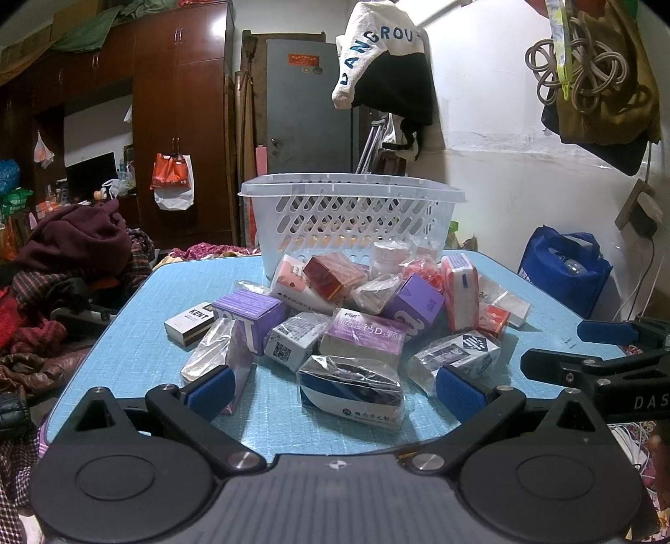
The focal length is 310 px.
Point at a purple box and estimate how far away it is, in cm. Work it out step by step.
Pixel: (417, 303)
Edge pixels: (397, 293), (432, 323)
Apparent size = √((432 − 397)² + (323 − 293)²) = 46 px
Actual size ≈ 3.8 cm
Distance = focal length × actual size / apparent size = 310 × 3.8 / 46 = 25.6 cm
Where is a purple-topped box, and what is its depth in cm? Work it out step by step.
Pixel: (354, 333)
Edge pixels: (326, 330), (403, 345)
Apparent size = √((403 − 326)² + (345 − 330)²) = 78 px
Actual size ≈ 5.9 cm
Distance = focal length × actual size / apparent size = 310 × 5.9 / 78 = 23.4 cm
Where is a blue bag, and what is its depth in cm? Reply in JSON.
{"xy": [543, 267], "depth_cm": 63.7}
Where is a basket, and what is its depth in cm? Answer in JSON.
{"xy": [305, 216], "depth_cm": 35.7}
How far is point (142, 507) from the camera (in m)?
0.039
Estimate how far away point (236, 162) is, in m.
2.368
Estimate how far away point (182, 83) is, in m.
1.746
